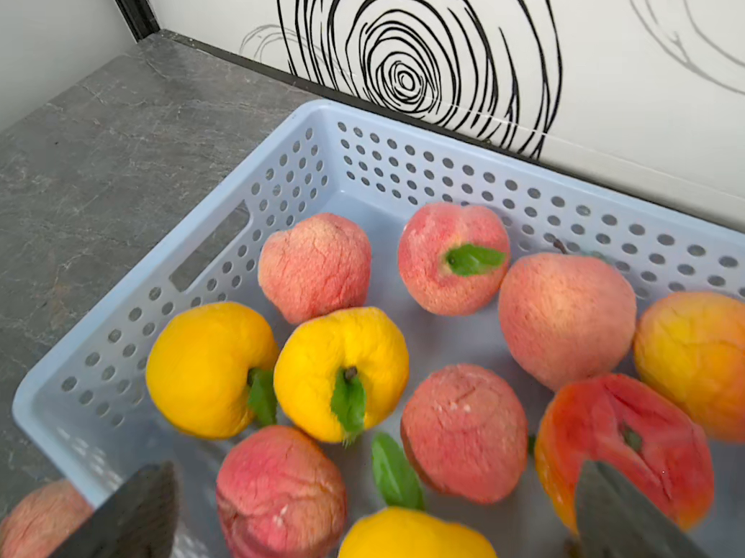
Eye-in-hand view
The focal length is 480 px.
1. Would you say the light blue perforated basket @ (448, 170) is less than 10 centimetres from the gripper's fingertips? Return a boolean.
False
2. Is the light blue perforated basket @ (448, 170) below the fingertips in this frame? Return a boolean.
False
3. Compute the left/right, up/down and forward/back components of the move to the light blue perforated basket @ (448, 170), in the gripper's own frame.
4.6 centimetres right, 3.6 centimetres down, 24.1 centimetres forward
